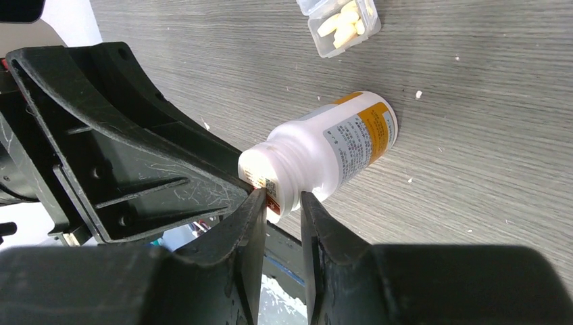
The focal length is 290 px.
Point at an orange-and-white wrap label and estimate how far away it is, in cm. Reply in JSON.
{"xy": [357, 139], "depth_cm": 16.8}
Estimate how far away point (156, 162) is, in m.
0.149
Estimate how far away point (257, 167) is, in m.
0.147
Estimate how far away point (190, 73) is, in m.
0.363
